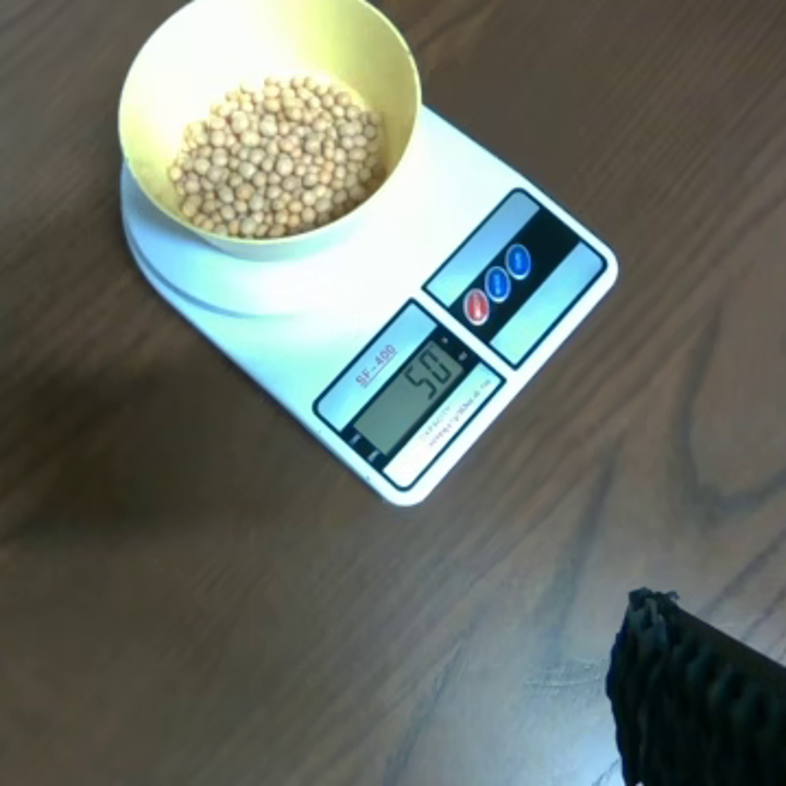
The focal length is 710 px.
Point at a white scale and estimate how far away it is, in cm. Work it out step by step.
Location: (503, 328)
Endpoints: (245, 367), (455, 130)
Size in the image = √((455 − 245)² + (367 − 130)²) = 317 px
Real size ≈ 15.0 cm
Distance from the camera = focal length × real size / size in the image = 710 × 15.0 / 317 = 33.6 cm
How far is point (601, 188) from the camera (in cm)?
34.5
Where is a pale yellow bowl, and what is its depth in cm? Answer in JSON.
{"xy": [267, 121], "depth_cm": 31.6}
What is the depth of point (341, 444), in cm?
30.5
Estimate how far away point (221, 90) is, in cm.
32.0
